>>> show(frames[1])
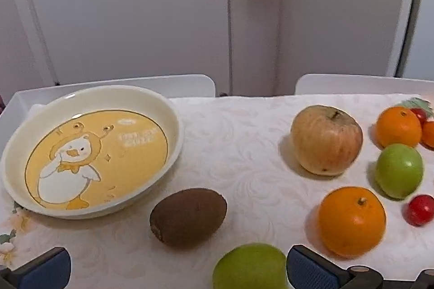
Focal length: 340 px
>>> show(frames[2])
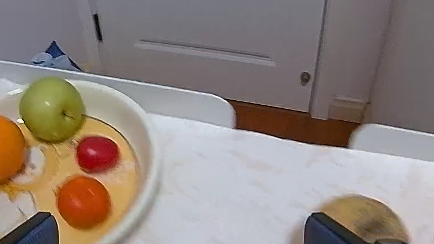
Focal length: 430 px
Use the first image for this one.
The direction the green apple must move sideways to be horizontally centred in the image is left.
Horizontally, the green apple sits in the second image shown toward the left.
